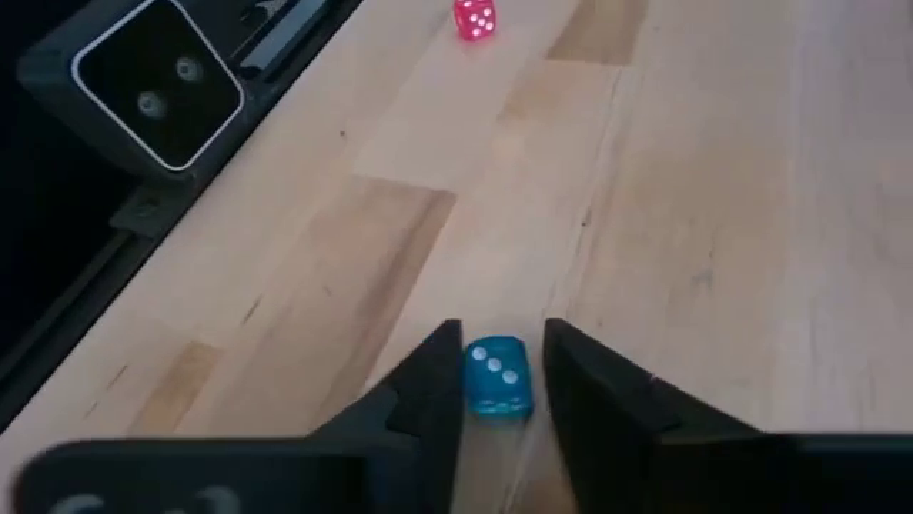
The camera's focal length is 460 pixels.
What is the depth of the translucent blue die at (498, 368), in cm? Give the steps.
Physical size ≈ 1.6 cm
Edge pixels: (498, 336), (498, 419)
Size in pixels = 419 − 336 = 83 px
Distance = focal length × physical size / size in pixels = 460 × 1.6 / 83 = 8.9 cm
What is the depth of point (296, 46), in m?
0.189
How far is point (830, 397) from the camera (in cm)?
8.6
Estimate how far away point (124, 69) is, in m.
0.137
